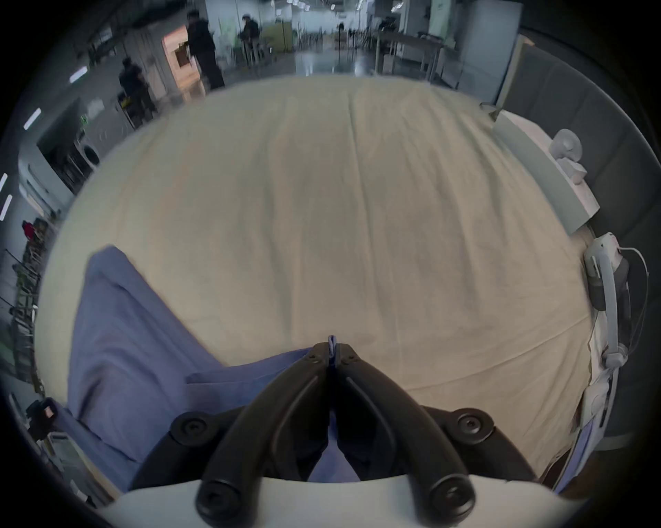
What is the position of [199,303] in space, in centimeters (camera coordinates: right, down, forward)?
(-11.5, 3.4, 14.6)

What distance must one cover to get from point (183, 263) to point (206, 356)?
9.6 cm

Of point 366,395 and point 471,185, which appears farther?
point 471,185

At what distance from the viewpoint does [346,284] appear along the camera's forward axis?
15.0 centimetres

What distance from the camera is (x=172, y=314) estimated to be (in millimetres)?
141

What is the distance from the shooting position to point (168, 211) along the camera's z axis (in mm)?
193

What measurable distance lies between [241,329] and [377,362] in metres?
0.105

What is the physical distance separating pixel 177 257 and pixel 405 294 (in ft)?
0.728

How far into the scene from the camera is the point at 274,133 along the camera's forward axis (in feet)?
0.804

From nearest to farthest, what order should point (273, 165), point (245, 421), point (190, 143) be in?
point (245, 421), point (273, 165), point (190, 143)

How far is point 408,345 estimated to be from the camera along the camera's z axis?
12.9 centimetres

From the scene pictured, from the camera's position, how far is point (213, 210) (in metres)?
0.187

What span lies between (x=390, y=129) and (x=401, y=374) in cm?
31.0

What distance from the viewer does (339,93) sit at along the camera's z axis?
0.321 m

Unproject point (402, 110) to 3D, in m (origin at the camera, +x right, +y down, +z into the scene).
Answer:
(0.138, -0.293, 0.280)

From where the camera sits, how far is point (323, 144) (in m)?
0.225

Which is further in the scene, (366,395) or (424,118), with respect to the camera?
(424,118)

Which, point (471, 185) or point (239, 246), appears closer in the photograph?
point (239, 246)

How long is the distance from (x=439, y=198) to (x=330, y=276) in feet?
0.477

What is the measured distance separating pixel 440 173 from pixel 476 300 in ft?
0.515

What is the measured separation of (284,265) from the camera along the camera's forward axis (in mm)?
158

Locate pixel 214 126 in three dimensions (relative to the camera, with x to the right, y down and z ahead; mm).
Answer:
(-234, -279, 287)

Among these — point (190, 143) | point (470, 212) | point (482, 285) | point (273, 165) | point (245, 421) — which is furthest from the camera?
point (190, 143)
